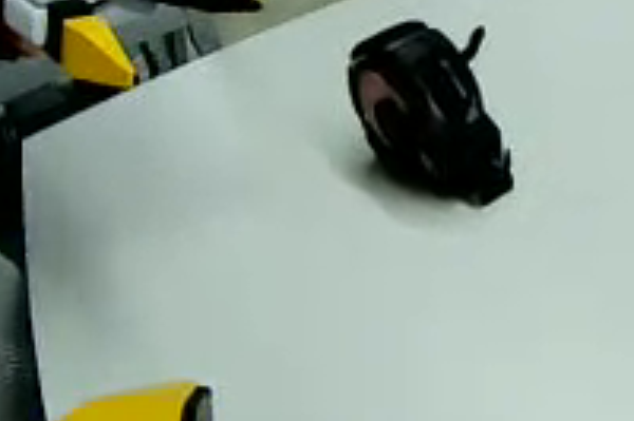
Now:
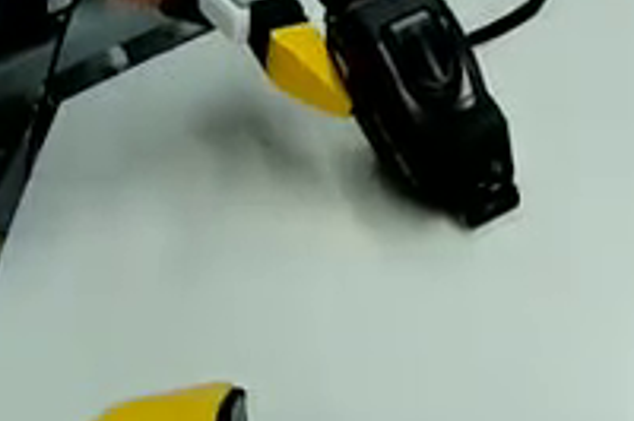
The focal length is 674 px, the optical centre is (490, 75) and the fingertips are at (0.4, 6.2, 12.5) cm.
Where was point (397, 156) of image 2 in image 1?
[420, 156]
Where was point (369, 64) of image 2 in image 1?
[403, 87]
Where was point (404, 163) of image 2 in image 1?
[427, 160]
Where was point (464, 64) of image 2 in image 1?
[470, 93]
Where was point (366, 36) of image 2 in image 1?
[401, 66]
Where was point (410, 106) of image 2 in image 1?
[438, 117]
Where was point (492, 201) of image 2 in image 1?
[497, 186]
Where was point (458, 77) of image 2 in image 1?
[470, 94]
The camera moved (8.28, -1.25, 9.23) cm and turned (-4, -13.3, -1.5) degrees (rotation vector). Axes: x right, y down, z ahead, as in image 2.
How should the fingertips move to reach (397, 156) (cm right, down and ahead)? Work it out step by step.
Same point in image 1: (420, 156)
Lens distortion: small
Without the rotation = (420, 156) rotated by (4, 13.3, 1.5) degrees = (576, 109)
Shift in x = 576 - 397 = 179 px
Pixels from centre = 576 - 490 = 86 px
Depth = (focal length * move right - pixels from centre * move ahead) / shift = (674 * 8.28 - 86 * 9.23) / 179 = (5580.72 - 793.78) / 179 = 4786.94 / 179 = 26.7 cm
Right of the camera = (x - centre x) * depth / focal length = (397 - 490) * 26.7 / 674 = -3.7 cm
Down from the camera = (y - centre y) * depth / focal length = (156 - 75) * 26.7 / 674 = 3.2 cm
From the fingertips = (right, down, depth) - fingertips = (-3.7, 3.2, 26.7) - (0.4, 6.2, 12.5) = (-4.1, -3.0, 14.2) cm
Is that point where the fingertips would close? no
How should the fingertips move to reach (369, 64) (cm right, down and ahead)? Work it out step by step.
Same point in image 1: (403, 87)
Lens distortion: small
Without the rotation = (403, 87) rotated by (4, 13.3, 1.5) degrees = (561, 40)
Shift in x = 561 - 369 = 192 px
Pixels from centre = 561 - 490 = 71 px
Depth = (focal length * move right - pixels from centre * move ahead) / shift = (674 * 8.28 - 71 * 9.23) / 192 = (5580.72 - 655.33) / 192 = 4925.39 / 192 = 25.7 cm
Right of the camera = (x - centre x) * depth / focal length = (369 - 490) * 25.7 / 674 = -4.6 cm
Down from the camera = (y - centre y) * depth / focal length = (64 - 75) * 25.7 / 674 = -0.4 cm
From the fingertips = (right, down, depth) - fingertips = (-4.6, -0.4, 25.7) - (0.4, 6.2, 12.5) = (-5.0, -6.6, 13.2) cm
Is that point where the fingertips would close? no
